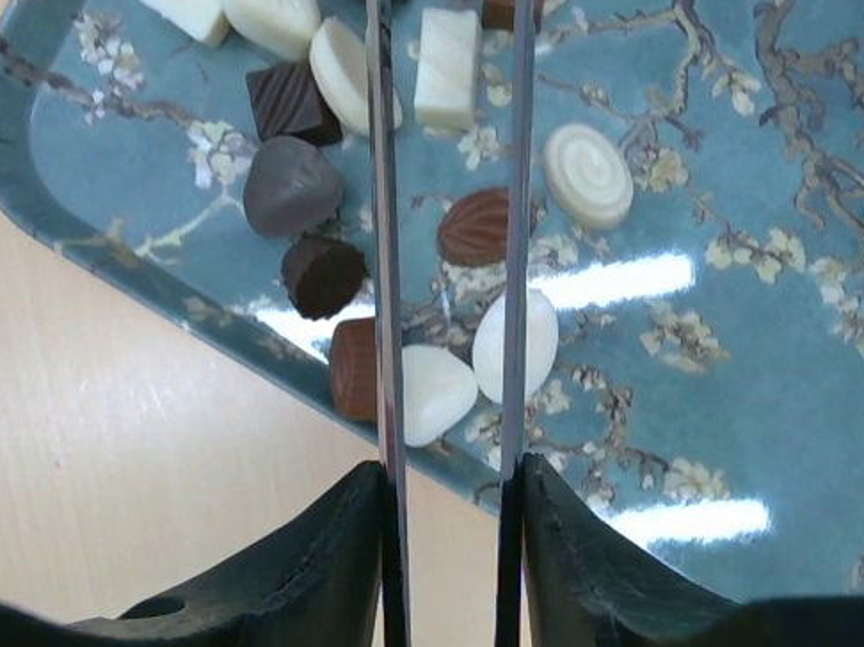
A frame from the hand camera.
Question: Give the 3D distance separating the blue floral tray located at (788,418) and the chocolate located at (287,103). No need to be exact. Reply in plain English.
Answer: The straight-line distance between the blue floral tray located at (788,418) and the chocolate located at (287,103) is 204 mm.

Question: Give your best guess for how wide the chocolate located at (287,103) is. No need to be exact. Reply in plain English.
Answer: In reality, the chocolate located at (287,103) is 23 mm wide.

